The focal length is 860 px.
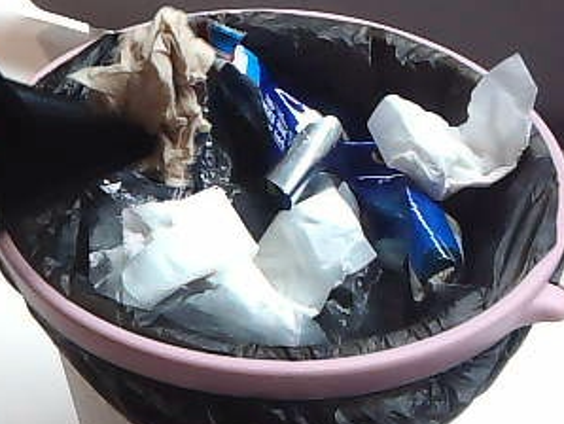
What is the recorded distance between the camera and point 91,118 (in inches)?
12.43

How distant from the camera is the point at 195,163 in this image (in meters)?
0.376

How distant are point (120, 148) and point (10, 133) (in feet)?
0.165

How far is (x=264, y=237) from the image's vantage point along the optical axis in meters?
0.372

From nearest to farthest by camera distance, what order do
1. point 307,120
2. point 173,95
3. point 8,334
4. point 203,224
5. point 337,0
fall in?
point 173,95 → point 203,224 → point 307,120 → point 8,334 → point 337,0

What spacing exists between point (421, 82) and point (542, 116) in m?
0.353

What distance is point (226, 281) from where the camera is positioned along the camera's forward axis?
351mm

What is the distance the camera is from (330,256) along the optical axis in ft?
1.175

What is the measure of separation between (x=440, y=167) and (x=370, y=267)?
0.052 meters

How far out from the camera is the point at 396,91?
44.6 cm

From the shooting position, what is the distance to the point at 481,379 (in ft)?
1.030

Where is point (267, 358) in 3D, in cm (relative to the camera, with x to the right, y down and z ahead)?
(-0.5, 5.0, 29.4)

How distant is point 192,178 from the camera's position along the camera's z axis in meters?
0.377

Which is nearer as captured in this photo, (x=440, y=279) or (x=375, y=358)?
(x=375, y=358)

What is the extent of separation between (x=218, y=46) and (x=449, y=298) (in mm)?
163

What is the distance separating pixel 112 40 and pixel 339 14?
38.5 centimetres

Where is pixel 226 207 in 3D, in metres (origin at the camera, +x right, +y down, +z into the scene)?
(-0.024, -0.002, 0.371)

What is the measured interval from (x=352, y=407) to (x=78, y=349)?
0.344ft

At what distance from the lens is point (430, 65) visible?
0.439 meters

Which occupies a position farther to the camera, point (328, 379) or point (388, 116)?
point (388, 116)

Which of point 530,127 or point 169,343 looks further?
point 530,127

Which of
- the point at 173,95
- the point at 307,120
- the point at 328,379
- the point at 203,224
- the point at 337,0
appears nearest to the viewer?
the point at 328,379

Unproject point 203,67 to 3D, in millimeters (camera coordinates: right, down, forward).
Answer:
(-31, -58, 341)
